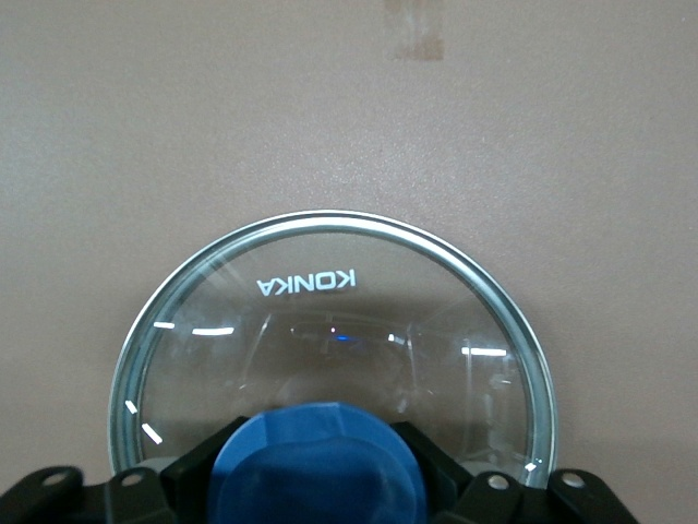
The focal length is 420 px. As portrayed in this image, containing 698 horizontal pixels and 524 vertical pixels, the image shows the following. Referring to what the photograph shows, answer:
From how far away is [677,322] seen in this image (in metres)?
0.162

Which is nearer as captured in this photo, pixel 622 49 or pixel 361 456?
pixel 361 456

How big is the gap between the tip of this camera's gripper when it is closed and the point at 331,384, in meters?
0.016

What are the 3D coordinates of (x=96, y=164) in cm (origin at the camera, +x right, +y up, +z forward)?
(-10.3, 4.1, 16.9)

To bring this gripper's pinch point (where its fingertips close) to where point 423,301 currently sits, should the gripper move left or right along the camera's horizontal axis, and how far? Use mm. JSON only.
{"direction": "right", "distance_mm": 38}

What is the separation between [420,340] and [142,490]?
0.103 metres

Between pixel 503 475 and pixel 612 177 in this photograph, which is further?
pixel 612 177

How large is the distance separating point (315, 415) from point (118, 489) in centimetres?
5.1

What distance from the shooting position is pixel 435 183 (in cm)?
16.4

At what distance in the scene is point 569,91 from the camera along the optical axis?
6.35 inches

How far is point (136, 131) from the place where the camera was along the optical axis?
168mm

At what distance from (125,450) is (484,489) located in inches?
5.41

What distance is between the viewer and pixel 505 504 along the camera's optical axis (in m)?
0.098

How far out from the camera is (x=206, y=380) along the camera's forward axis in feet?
0.552

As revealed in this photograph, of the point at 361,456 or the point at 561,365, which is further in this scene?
the point at 561,365

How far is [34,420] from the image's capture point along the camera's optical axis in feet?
0.566

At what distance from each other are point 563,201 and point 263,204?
0.383ft

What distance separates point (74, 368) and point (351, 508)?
0.129 meters

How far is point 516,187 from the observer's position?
16.3 cm

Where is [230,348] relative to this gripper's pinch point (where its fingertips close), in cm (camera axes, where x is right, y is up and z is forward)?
(-3.8, 3.0, 0.3)

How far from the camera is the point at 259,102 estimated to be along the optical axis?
166 millimetres

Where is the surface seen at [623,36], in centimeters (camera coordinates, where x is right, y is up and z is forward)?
(10.3, 8.8, 16.0)

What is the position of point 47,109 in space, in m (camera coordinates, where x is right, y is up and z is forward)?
(-0.123, 0.063, 0.169)

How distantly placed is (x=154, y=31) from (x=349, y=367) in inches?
6.06
